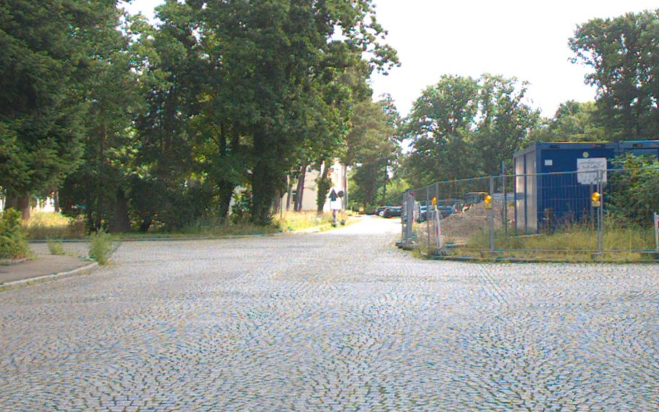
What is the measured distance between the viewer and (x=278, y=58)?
6361 cm

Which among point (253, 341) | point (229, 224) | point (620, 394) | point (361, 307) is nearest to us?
point (620, 394)

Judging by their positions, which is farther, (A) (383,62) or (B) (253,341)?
(A) (383,62)

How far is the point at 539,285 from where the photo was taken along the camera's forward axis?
64.3 feet

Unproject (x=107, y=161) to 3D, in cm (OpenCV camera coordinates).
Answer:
(-1219, -235, 6111)

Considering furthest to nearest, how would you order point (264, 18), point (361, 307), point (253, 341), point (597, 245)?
point (264, 18), point (597, 245), point (361, 307), point (253, 341)

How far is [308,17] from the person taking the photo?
61017 millimetres

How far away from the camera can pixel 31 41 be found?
28694 mm

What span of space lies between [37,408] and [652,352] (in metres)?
6.35

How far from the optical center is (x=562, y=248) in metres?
28.0

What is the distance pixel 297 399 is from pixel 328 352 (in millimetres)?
2744

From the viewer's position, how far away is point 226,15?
6362 cm

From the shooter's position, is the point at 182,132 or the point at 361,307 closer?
the point at 361,307

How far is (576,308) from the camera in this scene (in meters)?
15.9

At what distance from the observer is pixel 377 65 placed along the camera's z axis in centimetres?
6756

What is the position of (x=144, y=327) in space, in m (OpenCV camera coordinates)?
(-2.26, 1.43, 13.64)

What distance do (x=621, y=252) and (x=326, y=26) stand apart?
40.4 meters

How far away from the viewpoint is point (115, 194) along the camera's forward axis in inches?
2405

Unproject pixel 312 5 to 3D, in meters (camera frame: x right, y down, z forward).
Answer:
(-0.96, -11.00, 62.97)

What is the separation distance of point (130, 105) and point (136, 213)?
8.34m

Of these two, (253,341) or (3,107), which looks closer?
(253,341)

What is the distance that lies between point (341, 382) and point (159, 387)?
150 centimetres

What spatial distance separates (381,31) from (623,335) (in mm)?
56452
